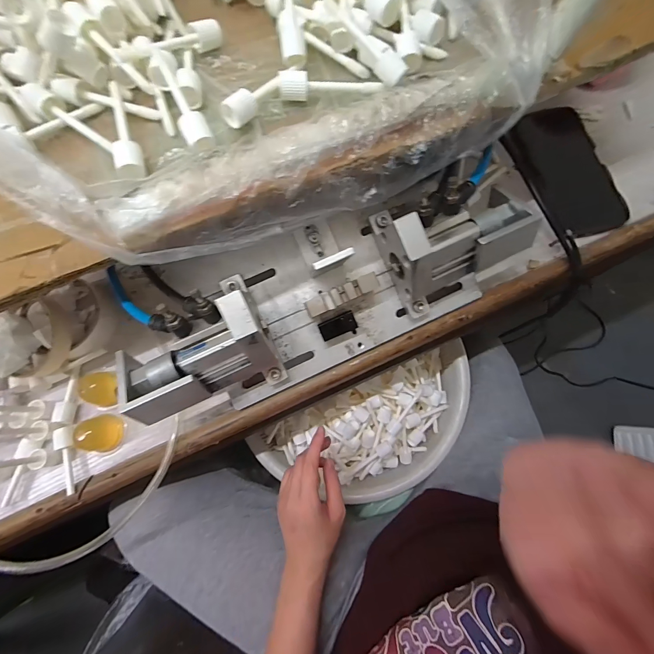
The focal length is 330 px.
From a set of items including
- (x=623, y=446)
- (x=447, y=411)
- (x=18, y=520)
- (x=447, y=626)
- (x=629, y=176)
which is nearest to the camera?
(x=447, y=626)

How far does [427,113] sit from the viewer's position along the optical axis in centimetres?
23.9

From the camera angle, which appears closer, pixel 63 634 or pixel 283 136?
pixel 283 136

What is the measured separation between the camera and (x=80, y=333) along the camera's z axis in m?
0.35

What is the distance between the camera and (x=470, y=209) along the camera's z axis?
15.05 inches

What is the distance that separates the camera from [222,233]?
24.0 centimetres

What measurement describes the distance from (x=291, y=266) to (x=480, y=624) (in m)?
0.33

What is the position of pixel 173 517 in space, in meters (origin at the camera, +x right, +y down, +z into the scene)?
(-0.179, 0.222, 0.390)

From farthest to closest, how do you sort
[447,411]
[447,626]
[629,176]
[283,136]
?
[447,411]
[629,176]
[447,626]
[283,136]

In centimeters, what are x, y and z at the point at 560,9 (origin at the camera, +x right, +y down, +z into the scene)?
(17.4, -23.7, 25.0)

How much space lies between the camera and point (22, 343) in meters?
0.33

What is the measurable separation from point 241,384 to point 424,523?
26.0 cm

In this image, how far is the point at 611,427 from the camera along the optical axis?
1.01 m

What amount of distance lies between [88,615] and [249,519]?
1198mm

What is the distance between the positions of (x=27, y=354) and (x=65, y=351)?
34 millimetres

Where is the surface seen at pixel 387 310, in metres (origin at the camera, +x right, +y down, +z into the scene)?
(0.063, -0.017, 0.344)

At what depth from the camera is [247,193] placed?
220 mm

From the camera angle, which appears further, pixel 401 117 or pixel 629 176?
pixel 629 176

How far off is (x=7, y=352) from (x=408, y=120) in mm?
410

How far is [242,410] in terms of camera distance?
0.34m

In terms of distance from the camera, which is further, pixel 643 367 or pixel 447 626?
pixel 643 367

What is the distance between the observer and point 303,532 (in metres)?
0.35

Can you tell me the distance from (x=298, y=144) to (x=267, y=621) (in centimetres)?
46.7
